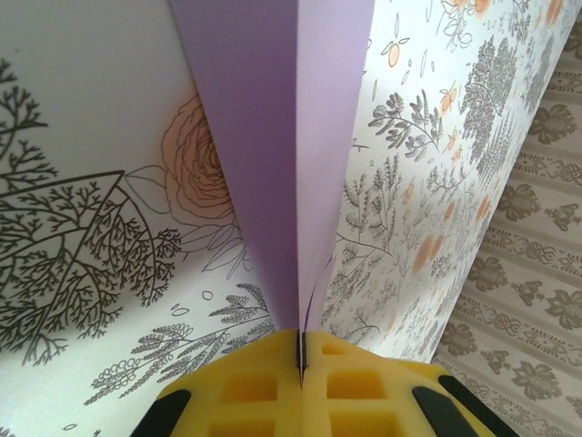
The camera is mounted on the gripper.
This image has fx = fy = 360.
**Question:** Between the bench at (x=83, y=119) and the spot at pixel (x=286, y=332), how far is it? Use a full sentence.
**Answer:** A straight line from the spot at pixel (x=286, y=332) to the bench at (x=83, y=119) would be 6.5 centimeters long.

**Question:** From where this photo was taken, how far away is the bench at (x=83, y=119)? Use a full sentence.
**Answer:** The camera is separated from the bench at (x=83, y=119) by 7.0 centimeters.

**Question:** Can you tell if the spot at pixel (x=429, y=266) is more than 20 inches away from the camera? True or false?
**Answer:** False

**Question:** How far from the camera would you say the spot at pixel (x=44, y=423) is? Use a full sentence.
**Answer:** Along the camera's viewing axis, the spot at pixel (x=44, y=423) is 8.8 centimeters out.

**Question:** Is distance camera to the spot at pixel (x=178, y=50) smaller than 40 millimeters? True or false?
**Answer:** False

